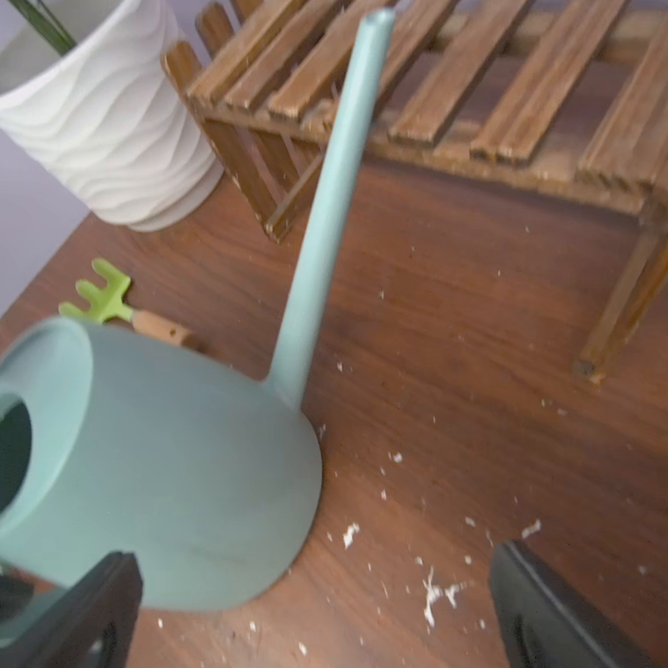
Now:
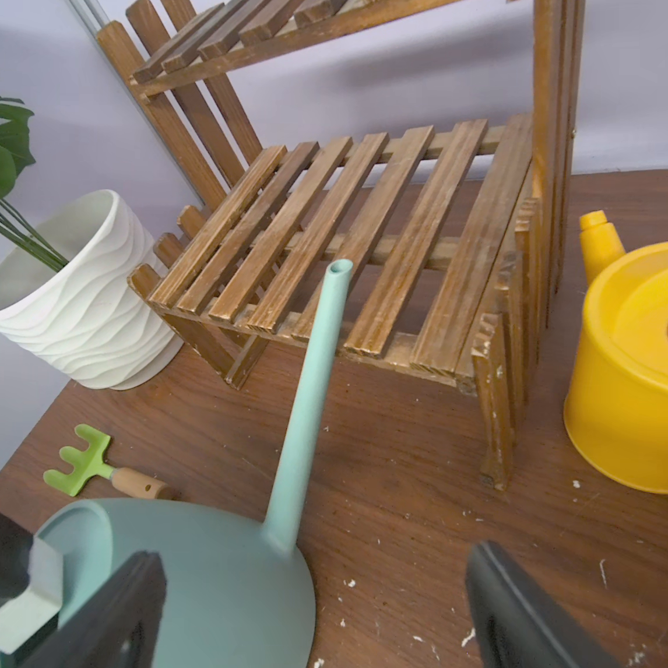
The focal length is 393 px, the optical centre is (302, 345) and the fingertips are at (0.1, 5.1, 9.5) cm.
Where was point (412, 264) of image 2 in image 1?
[585, 42]
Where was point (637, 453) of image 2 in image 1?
out of view
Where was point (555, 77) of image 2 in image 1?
out of view
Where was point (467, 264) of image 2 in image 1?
out of view
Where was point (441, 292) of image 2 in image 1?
[635, 77]
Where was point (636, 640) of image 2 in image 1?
out of view
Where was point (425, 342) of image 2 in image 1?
[607, 141]
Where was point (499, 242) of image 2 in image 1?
out of view
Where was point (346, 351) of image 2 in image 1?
[468, 155]
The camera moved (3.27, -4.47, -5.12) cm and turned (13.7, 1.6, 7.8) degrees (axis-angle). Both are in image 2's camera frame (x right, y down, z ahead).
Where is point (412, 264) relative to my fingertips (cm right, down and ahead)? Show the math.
Same point in image 1: (585, 42)
Lens distortion: small
Without the rotation = (585, 42) rotated by (-13.7, -1.6, -7.8) degrees = (500, 146)
Parallax in y = 146 - 264 = -118 px
Pixels from centre = 146 - 345 = -199 px
Depth = (focal length · move down - pixels from centre · move ahead) / parallax = (393 · (-4.47) - (-199) · (-5.12)) / (-118) = (-1756.71 - 1018.88) / (-118) = -2775.59 / (-118) = 23.5 cm
Right of the camera ≈ 6.6 cm
Down from the camera ≈ -4.5 cm
Offset = (right, down, depth) - fingertips = (6.6, -4.5, 23.5) - (0.1, 5.1, 9.5) = (6.5, -9.6, 14.0) cm
Between the fingers? no
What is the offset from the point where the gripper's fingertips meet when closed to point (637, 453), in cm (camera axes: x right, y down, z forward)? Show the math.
Same point in image 1: out of view, so can't triangulate
Estimated depth ≈ 22.9 cm
Right of the camera ≈ 19.5 cm
Down from the camera ≈ 5.9 cm
Offset = (right, down, depth) - fingertips = (19.5, 5.9, 22.9) - (0.1, 5.1, 9.5) = (19.4, 0.8, 13.4) cm
Between the fingers? no
